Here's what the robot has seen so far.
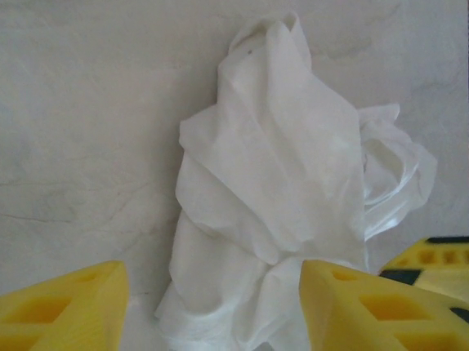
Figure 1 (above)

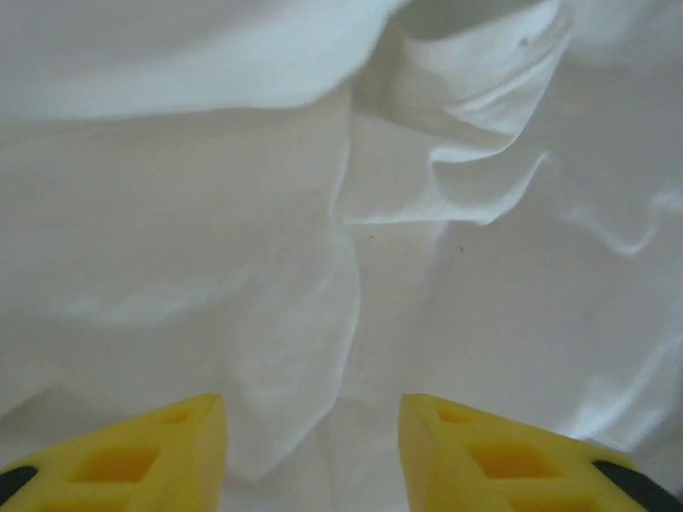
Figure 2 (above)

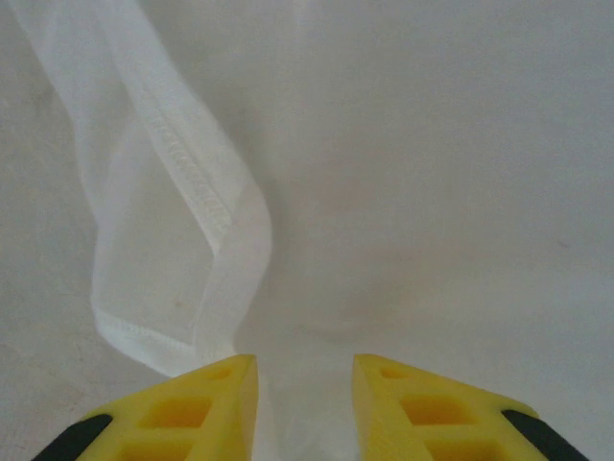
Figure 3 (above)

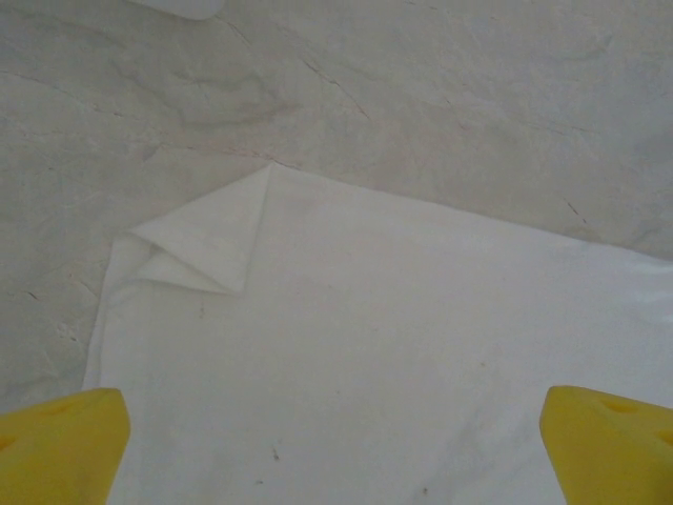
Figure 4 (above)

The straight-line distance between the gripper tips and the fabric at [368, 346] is 133 mm.
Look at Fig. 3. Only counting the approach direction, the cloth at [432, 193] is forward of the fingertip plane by 24 mm.
